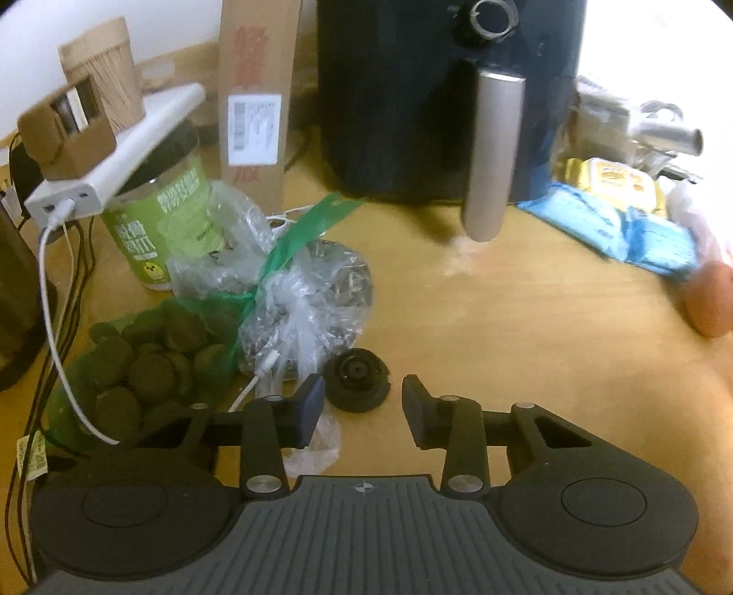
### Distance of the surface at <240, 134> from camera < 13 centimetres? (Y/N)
N.

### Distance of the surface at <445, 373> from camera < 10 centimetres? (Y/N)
N.

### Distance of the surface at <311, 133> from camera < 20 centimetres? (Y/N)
N.

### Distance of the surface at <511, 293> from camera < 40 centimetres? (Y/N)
Y.

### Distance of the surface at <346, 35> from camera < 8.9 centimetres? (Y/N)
N.

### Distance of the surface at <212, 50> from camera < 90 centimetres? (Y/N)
Y.

